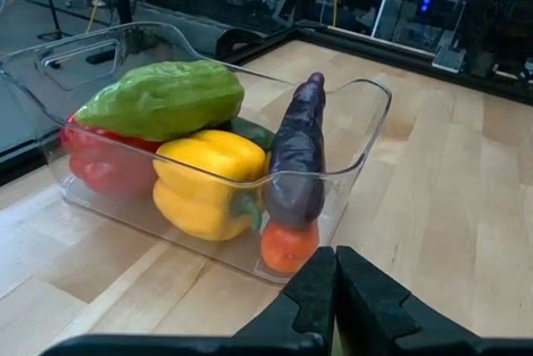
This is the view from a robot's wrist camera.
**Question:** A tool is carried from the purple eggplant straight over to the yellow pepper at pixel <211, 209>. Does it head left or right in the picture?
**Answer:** left

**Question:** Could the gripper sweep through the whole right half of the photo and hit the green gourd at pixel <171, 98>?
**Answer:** no

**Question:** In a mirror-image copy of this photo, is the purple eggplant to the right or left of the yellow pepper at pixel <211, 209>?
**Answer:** left

